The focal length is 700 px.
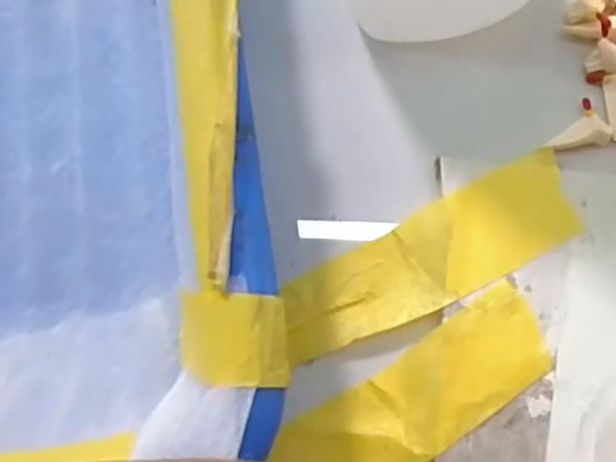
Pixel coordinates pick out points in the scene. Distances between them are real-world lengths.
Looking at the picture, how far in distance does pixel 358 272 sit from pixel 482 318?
2.8 centimetres

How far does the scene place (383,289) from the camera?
0.14m

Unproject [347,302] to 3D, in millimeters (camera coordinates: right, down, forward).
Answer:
(9, 15, 146)

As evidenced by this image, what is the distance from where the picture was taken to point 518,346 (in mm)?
136

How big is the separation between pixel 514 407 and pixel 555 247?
0.110 feet

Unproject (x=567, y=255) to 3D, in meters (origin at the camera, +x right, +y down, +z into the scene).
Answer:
(0.054, 0.005, 0.139)

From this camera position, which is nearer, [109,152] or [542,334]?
[542,334]

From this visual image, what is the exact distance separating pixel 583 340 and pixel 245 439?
68 millimetres

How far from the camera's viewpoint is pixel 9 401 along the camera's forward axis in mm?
141

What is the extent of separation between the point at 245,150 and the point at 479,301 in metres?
0.06

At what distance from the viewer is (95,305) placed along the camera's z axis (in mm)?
150

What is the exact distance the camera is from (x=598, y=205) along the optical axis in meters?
0.14

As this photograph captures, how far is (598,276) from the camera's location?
5.38 inches

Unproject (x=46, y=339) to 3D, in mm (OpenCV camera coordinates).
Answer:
(-51, 22, 148)

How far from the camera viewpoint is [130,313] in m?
0.15

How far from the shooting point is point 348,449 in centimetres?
14.0

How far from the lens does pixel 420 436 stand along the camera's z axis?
0.14 meters

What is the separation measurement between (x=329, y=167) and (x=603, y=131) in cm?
5.9

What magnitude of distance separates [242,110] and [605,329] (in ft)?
0.27
